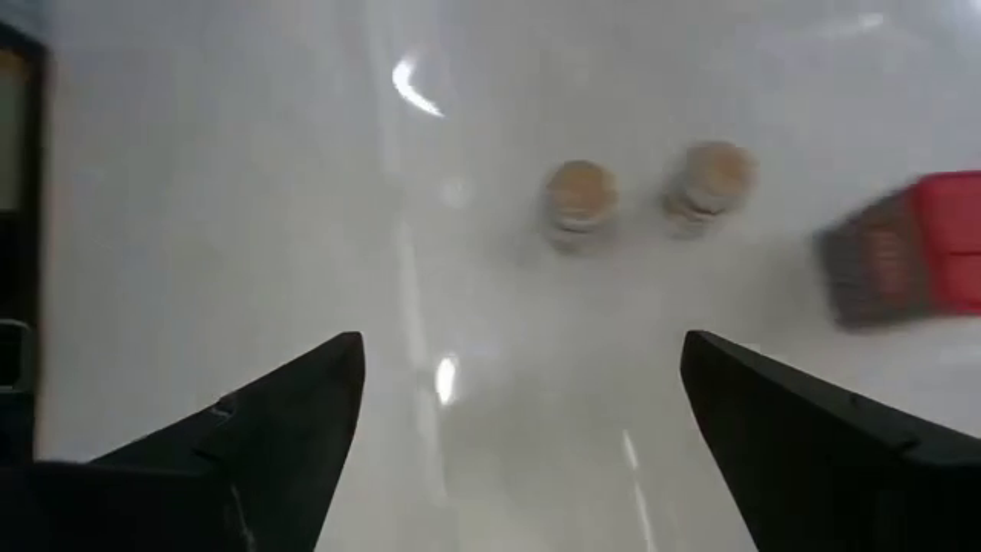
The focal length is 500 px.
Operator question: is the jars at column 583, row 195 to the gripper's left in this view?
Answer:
No
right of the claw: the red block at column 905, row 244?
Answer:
Yes
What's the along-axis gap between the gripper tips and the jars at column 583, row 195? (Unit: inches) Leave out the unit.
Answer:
6
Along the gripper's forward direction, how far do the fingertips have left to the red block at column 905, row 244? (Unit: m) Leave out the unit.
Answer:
0.13
